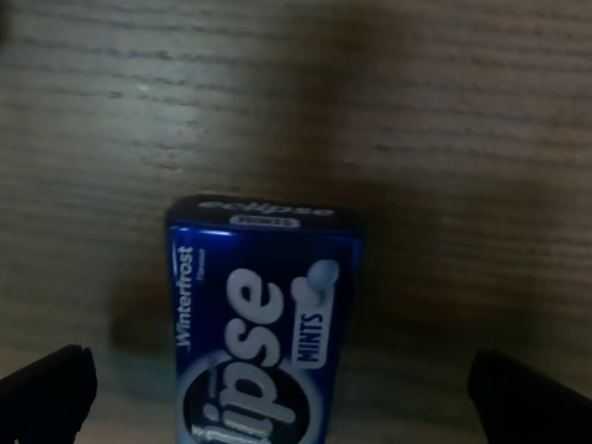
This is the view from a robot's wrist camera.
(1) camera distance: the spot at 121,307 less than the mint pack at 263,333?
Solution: no
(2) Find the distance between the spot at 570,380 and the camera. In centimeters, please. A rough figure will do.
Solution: 11 centimeters
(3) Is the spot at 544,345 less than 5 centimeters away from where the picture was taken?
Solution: no
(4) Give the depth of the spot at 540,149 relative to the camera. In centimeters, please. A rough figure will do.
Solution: 9 centimeters
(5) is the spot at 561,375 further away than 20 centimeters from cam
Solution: no
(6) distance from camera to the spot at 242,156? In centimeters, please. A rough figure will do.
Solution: 9 centimeters
